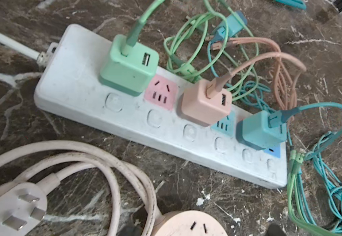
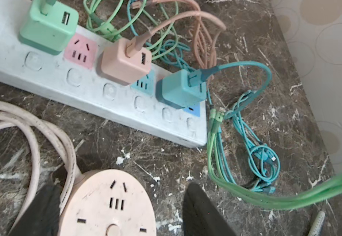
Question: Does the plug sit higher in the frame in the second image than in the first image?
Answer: yes

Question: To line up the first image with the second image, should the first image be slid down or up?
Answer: up

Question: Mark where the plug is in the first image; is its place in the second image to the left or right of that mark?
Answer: left

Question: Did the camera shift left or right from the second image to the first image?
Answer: left

